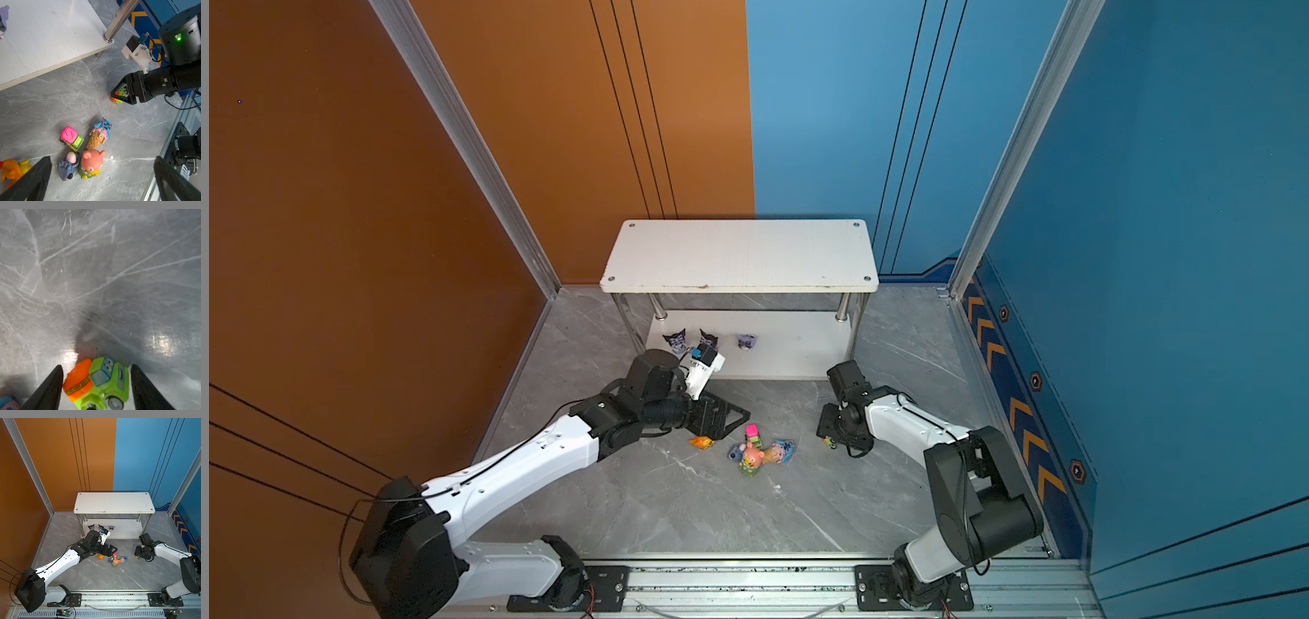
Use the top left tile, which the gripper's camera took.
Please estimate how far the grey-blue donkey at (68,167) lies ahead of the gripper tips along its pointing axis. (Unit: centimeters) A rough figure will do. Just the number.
7
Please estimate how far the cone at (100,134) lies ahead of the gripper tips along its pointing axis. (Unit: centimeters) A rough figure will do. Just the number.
13
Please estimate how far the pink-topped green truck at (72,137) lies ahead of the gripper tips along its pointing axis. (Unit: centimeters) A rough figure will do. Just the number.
10
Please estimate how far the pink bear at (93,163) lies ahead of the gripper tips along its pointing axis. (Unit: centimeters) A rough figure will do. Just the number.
7
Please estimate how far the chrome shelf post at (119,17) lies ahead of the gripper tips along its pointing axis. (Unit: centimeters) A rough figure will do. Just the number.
25
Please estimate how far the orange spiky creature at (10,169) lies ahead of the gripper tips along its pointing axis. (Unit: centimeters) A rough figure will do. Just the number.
4
